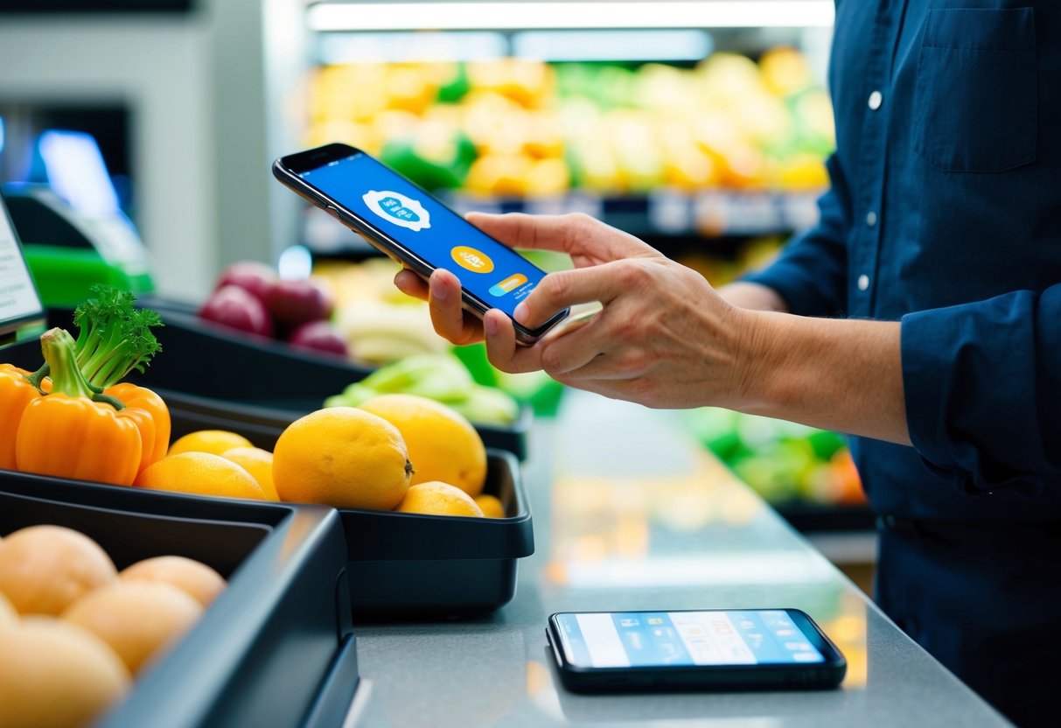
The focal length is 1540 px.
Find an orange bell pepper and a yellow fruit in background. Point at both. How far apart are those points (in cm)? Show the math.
Orange bell pepper: at (78, 424), depth: about 84.0 cm
Yellow fruit in background: at (342, 460), depth: about 87.2 cm
Offset in the image plane: about 14.2 cm
Depth offset = 87.2 - 84.0 = 3.2 cm
Total distance = sqrt(offset in the image plane^2 + depth offset^2) = sqrt(14.2^2 + 3.2^2) = 14.6 cm
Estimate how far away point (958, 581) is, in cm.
112.5
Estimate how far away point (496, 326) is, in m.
0.928
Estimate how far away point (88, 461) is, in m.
0.838
